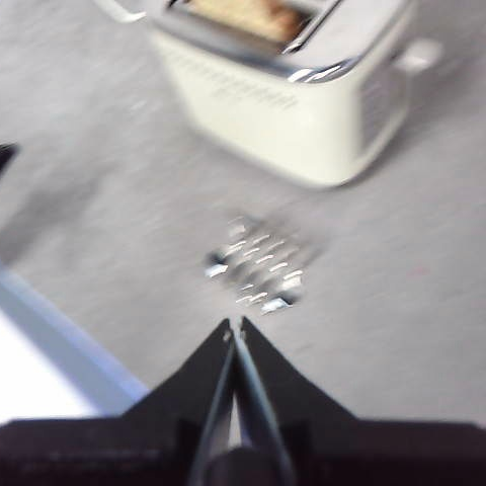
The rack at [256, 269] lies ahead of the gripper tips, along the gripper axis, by 34.8 cm.
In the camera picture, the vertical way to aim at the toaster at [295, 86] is up.
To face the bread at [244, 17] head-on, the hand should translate 0.7 cm to the right and 10.9 cm up.
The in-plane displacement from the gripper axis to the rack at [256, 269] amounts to 2.2 cm to the right and 13.7 cm down.
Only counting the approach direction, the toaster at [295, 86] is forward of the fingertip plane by 29.2 cm.
